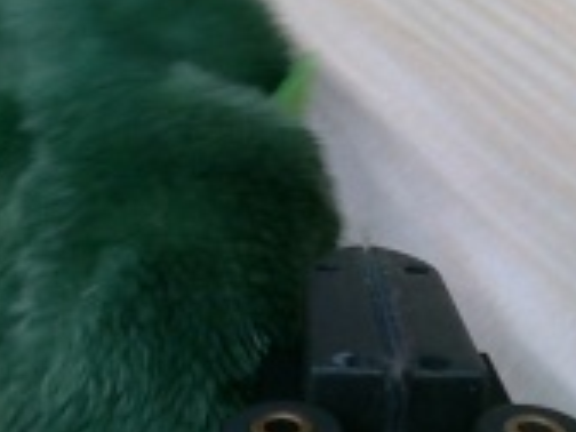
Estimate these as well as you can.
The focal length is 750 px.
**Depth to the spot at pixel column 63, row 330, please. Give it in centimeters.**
8.6 cm

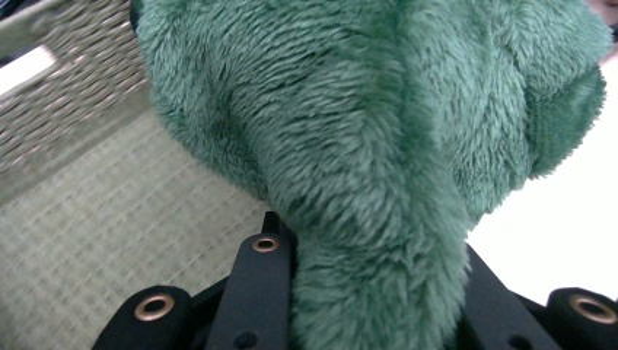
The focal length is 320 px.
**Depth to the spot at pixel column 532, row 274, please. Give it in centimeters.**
28.2 cm

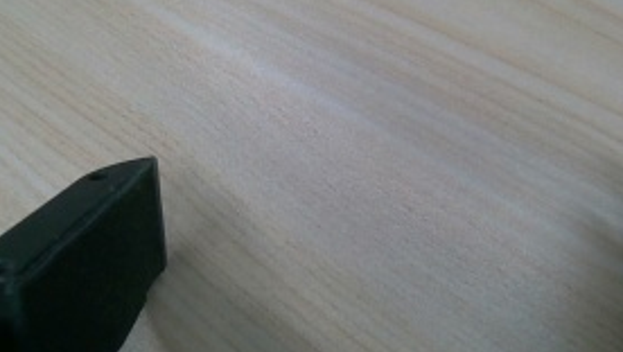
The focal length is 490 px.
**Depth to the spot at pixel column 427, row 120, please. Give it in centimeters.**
11.1 cm

